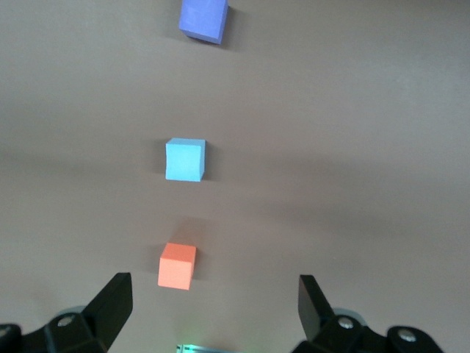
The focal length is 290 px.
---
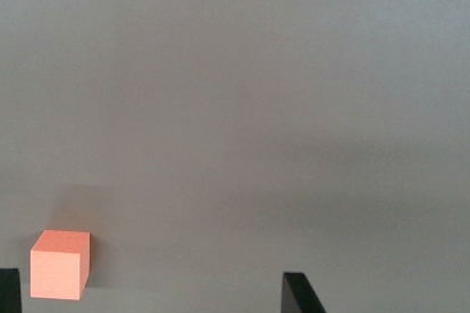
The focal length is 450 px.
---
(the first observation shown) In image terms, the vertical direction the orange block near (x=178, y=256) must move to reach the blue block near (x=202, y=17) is up.
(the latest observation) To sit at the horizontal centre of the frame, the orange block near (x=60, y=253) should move right.
